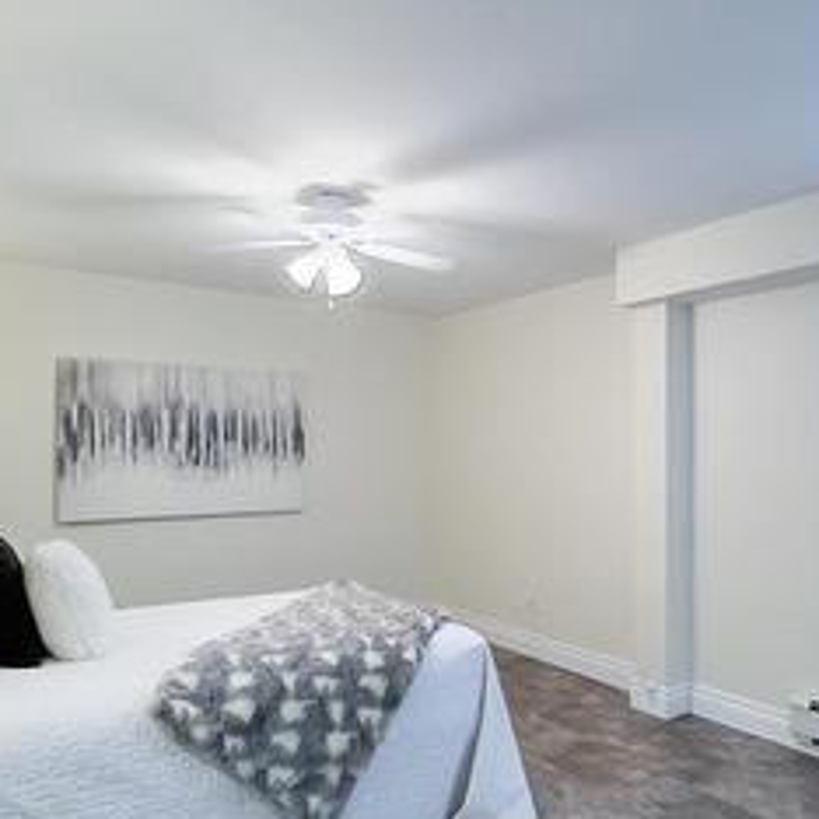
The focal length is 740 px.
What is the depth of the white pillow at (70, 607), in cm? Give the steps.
Opposite edges: (52, 539), (88, 659)
Physical size ≈ 38.5 cm
Size in pixels = √((88 − 52)² + (659 − 539)²) = 125 px
Depth = focal length × physical size / size in pixels = 740 × 38.5 / 125 = 227.9 cm
